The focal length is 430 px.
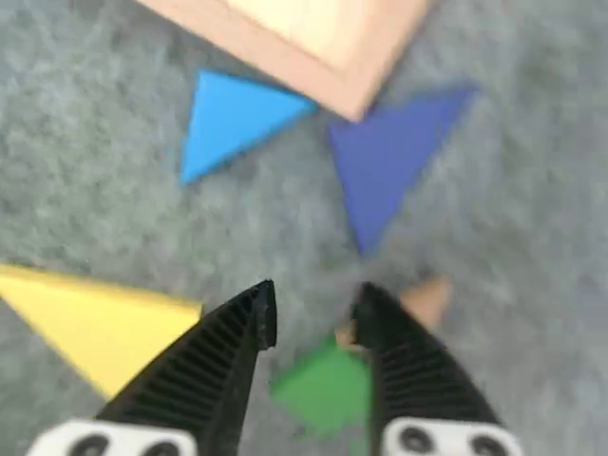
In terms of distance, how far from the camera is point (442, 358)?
0.312 ft

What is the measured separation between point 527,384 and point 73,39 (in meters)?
0.222

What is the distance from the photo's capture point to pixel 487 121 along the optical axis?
0.148 m

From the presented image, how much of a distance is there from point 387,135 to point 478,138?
36 millimetres

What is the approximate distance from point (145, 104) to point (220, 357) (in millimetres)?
79

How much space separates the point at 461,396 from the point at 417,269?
0.084 meters

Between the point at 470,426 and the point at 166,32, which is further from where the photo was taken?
the point at 166,32

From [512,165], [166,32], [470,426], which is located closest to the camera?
[470,426]

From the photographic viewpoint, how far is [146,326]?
0.500 ft

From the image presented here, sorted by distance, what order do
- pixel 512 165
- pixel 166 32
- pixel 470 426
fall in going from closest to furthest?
pixel 470 426, pixel 166 32, pixel 512 165

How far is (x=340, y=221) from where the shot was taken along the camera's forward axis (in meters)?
0.154

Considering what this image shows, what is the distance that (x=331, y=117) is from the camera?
0.458 ft

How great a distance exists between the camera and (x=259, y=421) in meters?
0.183

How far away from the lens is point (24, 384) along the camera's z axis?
0.523 ft

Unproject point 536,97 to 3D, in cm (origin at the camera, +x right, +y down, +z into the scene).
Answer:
(8.1, -4.3, 14.7)

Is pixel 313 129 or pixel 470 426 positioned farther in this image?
pixel 313 129

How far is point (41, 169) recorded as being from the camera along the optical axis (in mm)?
133

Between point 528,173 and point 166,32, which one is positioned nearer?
point 166,32

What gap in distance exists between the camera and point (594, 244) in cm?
17.5

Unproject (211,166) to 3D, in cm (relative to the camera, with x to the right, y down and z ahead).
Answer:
(-2.7, -1.8, 13.4)

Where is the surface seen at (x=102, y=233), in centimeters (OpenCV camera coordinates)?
(-6.5, 0.3, 14.3)

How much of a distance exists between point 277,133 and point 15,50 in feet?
0.252

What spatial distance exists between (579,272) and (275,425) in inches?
5.60
